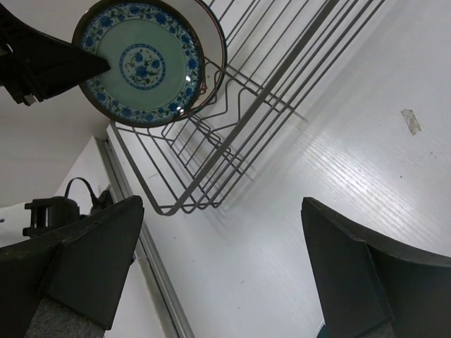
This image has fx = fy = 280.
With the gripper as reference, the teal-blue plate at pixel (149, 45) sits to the left.
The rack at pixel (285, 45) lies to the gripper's right.
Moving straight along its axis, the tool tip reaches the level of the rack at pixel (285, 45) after 0.33m.
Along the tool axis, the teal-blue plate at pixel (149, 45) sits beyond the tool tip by 0.24m.
